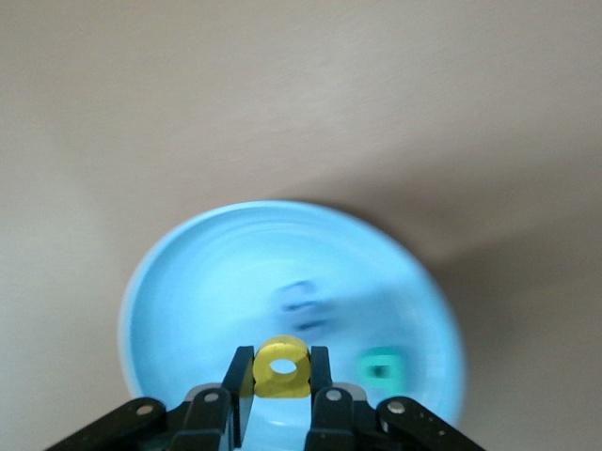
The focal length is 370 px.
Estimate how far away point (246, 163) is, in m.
0.21
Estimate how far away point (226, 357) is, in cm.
23.1
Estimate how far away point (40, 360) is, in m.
0.27
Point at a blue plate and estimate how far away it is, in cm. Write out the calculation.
Position in the image: (247, 272)
Opposite edges: (125, 299), (453, 316)
Span in the image = √((453 - 125)² + (316 - 299)²) = 328 px
Real span ≈ 18.9 cm
Distance from the camera = focal length · real span / span in the image = 370 · 18.9 / 328 = 21.3 cm
